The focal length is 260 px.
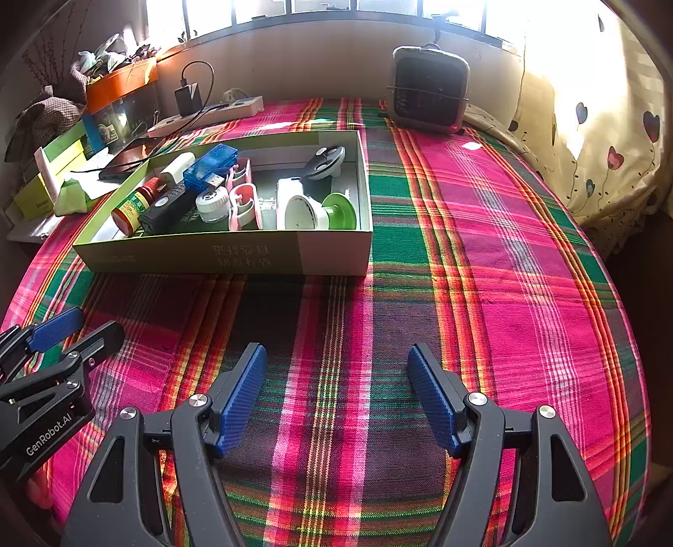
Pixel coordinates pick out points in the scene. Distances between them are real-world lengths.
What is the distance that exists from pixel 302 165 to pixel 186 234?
14.5 cm

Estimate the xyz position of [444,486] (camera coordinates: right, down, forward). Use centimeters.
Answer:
(4.9, 9.1, 8.1)

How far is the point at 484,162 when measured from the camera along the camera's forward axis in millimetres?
269

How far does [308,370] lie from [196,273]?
99mm

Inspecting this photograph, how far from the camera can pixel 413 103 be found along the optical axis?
11.53 inches

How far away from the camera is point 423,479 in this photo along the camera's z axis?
0.085 m

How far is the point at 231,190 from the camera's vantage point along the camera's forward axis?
0.182 m

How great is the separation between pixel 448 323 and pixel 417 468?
0.257ft

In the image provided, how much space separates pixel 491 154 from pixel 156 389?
1.463 ft

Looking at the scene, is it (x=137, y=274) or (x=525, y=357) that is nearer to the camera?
(x=525, y=357)

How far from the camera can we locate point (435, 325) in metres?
0.133

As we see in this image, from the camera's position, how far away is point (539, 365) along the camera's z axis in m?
0.112

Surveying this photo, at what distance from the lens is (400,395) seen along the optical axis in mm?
110

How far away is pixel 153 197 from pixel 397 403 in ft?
0.820

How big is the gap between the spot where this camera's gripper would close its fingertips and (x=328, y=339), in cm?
0.9

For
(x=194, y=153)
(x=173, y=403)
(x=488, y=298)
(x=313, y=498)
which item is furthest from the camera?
(x=194, y=153)

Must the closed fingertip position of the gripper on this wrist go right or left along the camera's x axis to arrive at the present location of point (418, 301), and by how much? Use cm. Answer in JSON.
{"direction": "right", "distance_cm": 4.6}

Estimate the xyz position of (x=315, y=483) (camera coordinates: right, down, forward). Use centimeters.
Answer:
(-0.8, 8.5, 8.6)

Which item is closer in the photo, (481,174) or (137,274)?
(137,274)

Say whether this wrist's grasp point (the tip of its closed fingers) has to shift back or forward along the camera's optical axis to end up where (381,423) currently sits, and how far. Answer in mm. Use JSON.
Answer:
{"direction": "back", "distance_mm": 27}

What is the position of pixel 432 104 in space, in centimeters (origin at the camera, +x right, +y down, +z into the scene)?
(13.7, -25.1, 28.3)

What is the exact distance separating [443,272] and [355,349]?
0.249ft

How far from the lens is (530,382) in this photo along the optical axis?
0.106 metres

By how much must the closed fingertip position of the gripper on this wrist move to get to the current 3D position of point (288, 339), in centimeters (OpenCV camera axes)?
(-2.5, -0.7, 0.1)

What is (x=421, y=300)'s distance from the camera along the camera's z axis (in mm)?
142

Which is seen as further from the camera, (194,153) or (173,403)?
(194,153)

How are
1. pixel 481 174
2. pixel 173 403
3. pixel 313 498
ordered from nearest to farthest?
pixel 313 498, pixel 173 403, pixel 481 174
